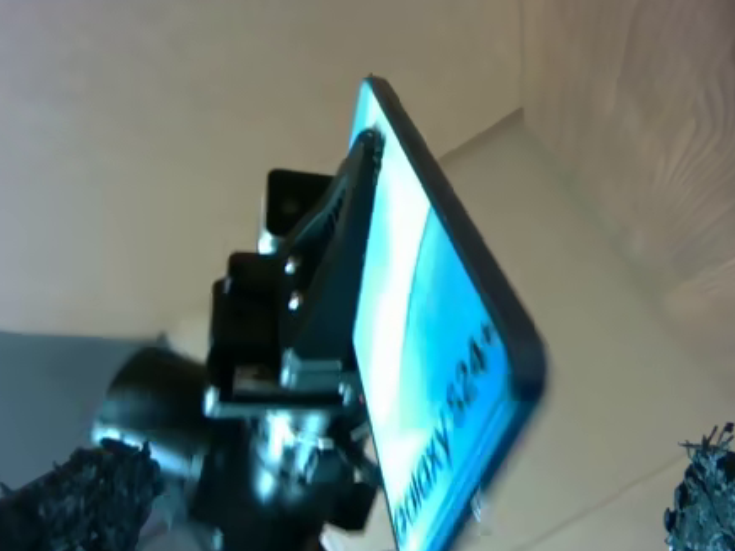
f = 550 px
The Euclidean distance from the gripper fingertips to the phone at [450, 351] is 28 mm.
